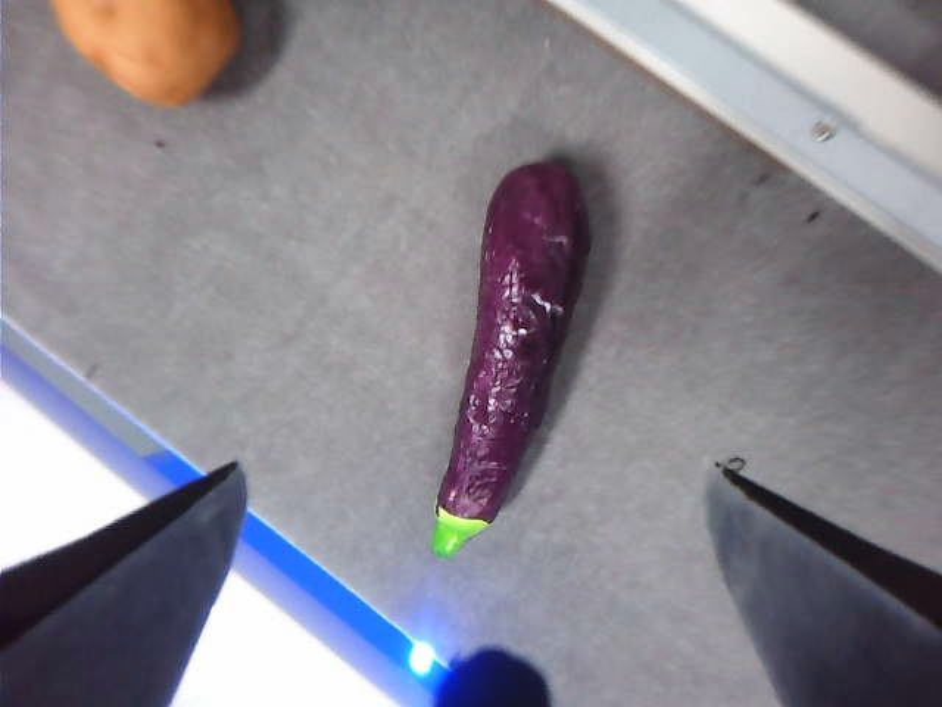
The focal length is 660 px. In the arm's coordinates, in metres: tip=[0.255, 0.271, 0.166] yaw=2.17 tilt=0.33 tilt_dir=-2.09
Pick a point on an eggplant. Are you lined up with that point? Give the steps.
Eggplant: pixel (515, 338)
Where the gripper would land: (528, 390)
Offset right in the image ≈ -0.005 m
Offset up in the image ≈ 0.021 m
Image right, in the arm's axes = (cos(yaw), sin(yaw)) = (cos(2.17), sin(2.17)) = (-0.564, 0.826)
Image up, in the arm's axes = (-sin(yaw), cos(yaw)) = (-0.826, -0.564)
Move = offset right · image right + offset up · image up = -0.005 · (-0.564, 0.826) + 0.021 · (-0.826, -0.564) = (-0.015, -0.016) m
Goal = tip + move = (0.255, 0.271) + (-0.015, -0.016) = (0.240, 0.255) m
Distance to move = √((-0.015)² + (-0.016)²) = 0.022 m
Lined up (within 0.02 m)? 0.022 ≥ 0.02, so no
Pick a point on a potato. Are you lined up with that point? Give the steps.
Potato: pixel (149, 43)
Where the gripper would land: (528, 390)
Offset right in the image ≈ -0.141 m
Offset up in the image ≈ 0.127 m
Image right, in the arm's axes = (cos(yaw), sin(yaw)) = (cos(2.17), sin(2.17)) = (-0.564, 0.826)
Image up, in the arm's axes = (-sin(yaw), cos(yaw)) = (-0.826, -0.564)
Move = offset right · image right + offset up · image up = -0.141 · (-0.564, 0.826) + 0.127 · (-0.826, -0.564) = (-0.025, -0.188) m
Goal = tip + move = (0.255, 0.271) + (-0.025, -0.188) = (0.230, 0.083) m
Distance to move = √((-0.025)² + (-0.188)²) = 0.190 m
Lined up (within 0.02 m)? 0.190 ≥ 0.02, so no
